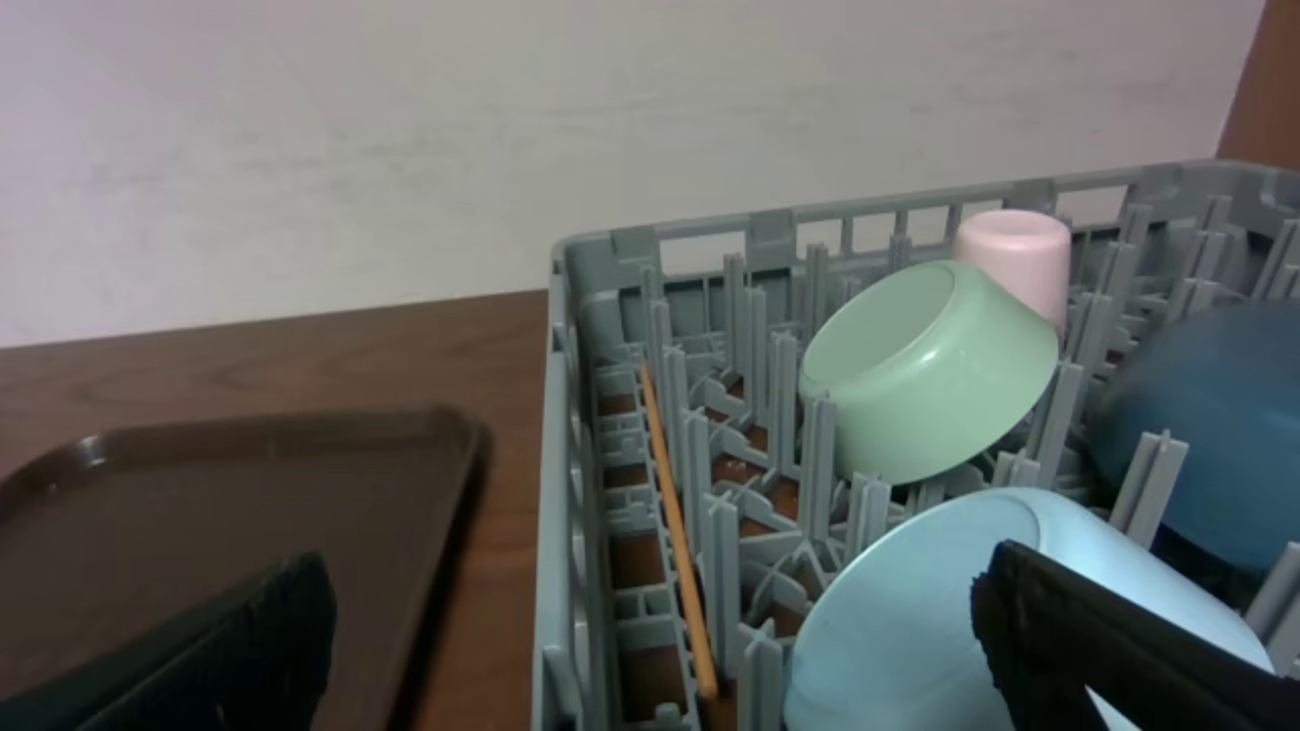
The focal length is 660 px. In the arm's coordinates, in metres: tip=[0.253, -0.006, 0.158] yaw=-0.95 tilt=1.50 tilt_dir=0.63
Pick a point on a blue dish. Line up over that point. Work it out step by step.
Blue dish: pixel (1207, 382)
Going straight down, the gripper lands: below the image
Offset right in the image: about 0.205 m
Offset up in the image: about 0.147 m
Image right, in the arm's axes = (cos(yaw), sin(yaw)) = (cos(-0.95), sin(-0.95)) = (0.582, -0.813)
Image up, in the arm's axes = (-sin(yaw), cos(yaw)) = (0.813, 0.582)
Move = offset right * image right + offset up * image up = 0.205 * (0.582, -0.813) + 0.147 * (0.813, 0.582) = (0.239, -0.081) m
New position = tip + move = (0.253, -0.006) + (0.239, -0.081) = (0.492, -0.087) m
Distance to move = sqrt(0.239^2 + (-0.081)^2) = 0.252 m
Lined up before the move (within 0.02 m)? 0.252 >= 0.02, so no
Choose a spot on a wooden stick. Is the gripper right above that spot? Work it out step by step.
Wooden stick: pixel (705, 677)
Going straight down, the gripper lands: below the image
Offset right in the image: about 0.005 m
Offset up in the image: about 0.096 m
Image right, in the arm's axes = (cos(yaw), sin(yaw)) = (cos(-0.95), sin(-0.95)) = (0.582, -0.813)
Image up, in the arm's axes = (-sin(yaw), cos(yaw)) = (0.813, 0.582)
Move = offset right * image right + offset up * image up = 0.005 * (0.582, -0.813) + 0.096 * (0.813, 0.582) = (0.081, 0.052) m
New position = tip + move = (0.253, -0.006) + (0.081, 0.052) = (0.334, 0.046) m
Distance to move = sqrt(0.081^2 + 0.052^2) = 0.096 m
Lined up (within 0.02 m)? 0.096 >= 0.02, so no
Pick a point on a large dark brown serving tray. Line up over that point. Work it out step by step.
Large dark brown serving tray: pixel (155, 510)
Going straight down, the gripper lands: below the image
Offset right in the image: about -0.327 m
Offset up in the image: about 0.244 m
Image right, in the arm's axes = (cos(yaw), sin(yaw)) = (cos(-0.95), sin(-0.95)) = (0.582, -0.813)
Image up, in the arm's axes = (-sin(yaw), cos(yaw)) = (0.813, 0.582)
Move = offset right * image right + offset up * image up = -0.327 * (0.582, -0.813) + 0.244 * (0.813, 0.582) = (0.008, 0.408) m
New position = tip + move = (0.253, -0.006) + (0.008, 0.408) = (0.261, 0.402) m
Distance to move = sqrt(0.008^2 + 0.408^2) = 0.408 m
Lined up before the move (within 0.02 m)? 0.408 >= 0.02, so no
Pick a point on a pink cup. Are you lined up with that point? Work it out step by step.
Pink cup: pixel (1012, 242)
Going straight down, the gripper lands: below the image
Offset right in the image: about 0.190 m
Offset up in the image: about 0.274 m
Image right, in the arm's axes = (cos(yaw), sin(yaw)) = (cos(-0.95), sin(-0.95)) = (0.582, -0.813)
Image up, in the arm's axes = (-sin(yaw), cos(yaw)) = (0.813, 0.582)
Move = offset right * image right + offset up * image up = 0.190 * (0.582, -0.813) + 0.274 * (0.813, 0.582) = (0.333, 0.005) m
New position = tip + move = (0.253, -0.006) + (0.333, 0.005) = (0.586, -0.001) m
Distance to move = sqrt(0.333^2 + 0.005^2) = 0.333 m
Lined up (within 0.02 m)? 0.333 >= 0.02, so no
